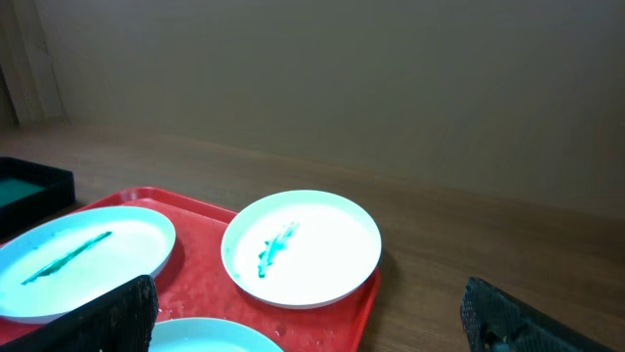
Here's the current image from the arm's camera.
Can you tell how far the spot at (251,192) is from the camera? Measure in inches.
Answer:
roughly 21.1 inches
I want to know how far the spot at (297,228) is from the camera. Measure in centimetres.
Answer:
roughly 40.7 centimetres
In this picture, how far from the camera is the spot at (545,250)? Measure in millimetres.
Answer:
roughly 427 millimetres
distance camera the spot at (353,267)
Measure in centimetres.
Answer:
roughly 34.4 centimetres
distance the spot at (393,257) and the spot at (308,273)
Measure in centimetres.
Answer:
roughly 11.7 centimetres
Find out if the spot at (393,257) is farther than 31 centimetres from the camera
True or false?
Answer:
true
